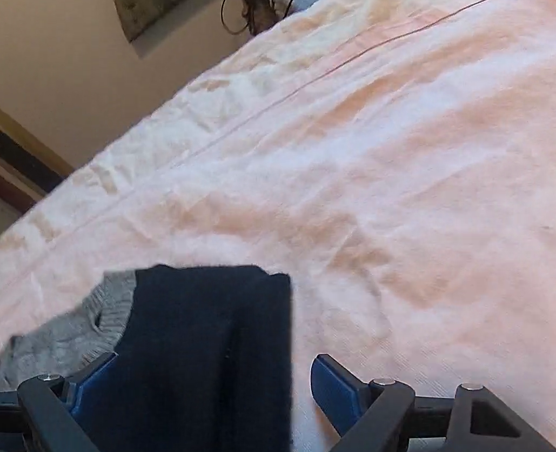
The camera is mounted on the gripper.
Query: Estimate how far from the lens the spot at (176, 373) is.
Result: 15.7 centimeters.
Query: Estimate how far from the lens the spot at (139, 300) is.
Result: 22.8 centimeters.
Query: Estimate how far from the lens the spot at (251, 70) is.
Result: 34.7 centimeters.
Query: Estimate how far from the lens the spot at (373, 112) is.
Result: 21.8 centimeters.
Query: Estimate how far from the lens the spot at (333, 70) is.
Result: 26.8 centimeters.
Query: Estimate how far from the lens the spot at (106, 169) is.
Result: 40.7 centimeters.
